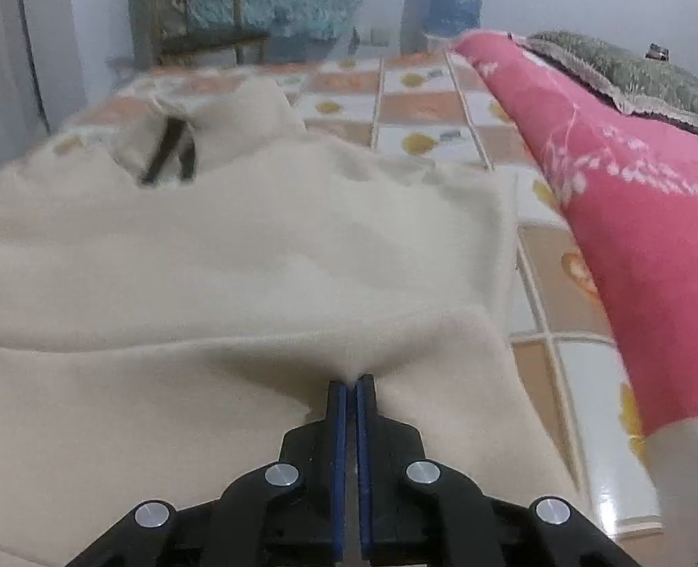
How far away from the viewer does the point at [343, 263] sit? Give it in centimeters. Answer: Around 21.4 cm.
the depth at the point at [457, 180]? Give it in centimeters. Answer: Approximately 27.3 cm.
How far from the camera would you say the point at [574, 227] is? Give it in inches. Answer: 10.8 in.
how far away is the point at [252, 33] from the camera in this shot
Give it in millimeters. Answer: Close to 1363 mm.
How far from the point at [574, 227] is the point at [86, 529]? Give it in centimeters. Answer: Roughly 33.2 cm.
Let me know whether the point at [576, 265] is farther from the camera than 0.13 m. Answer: yes
